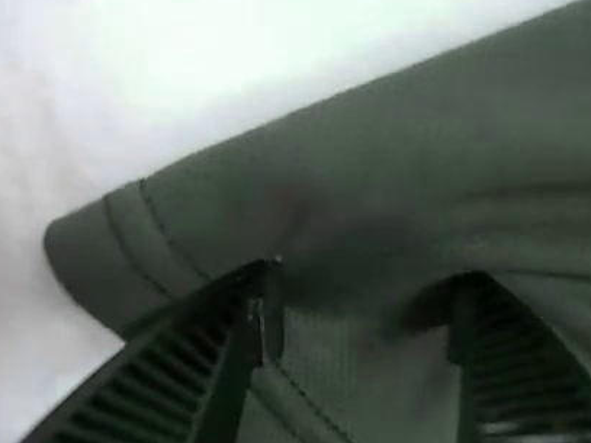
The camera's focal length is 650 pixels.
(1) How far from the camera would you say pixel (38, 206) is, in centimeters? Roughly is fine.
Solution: Close to 12 centimeters.
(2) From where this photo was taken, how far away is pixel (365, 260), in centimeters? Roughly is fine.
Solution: Approximately 13 centimeters.
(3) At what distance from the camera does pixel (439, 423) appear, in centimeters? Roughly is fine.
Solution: 14 centimeters, roughly.
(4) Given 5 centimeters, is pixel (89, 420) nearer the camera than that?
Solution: No.
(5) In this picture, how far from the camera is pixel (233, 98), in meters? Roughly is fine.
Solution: 0.11 meters.
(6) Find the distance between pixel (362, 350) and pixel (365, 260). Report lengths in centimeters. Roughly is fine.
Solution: That's roughly 2 centimeters.
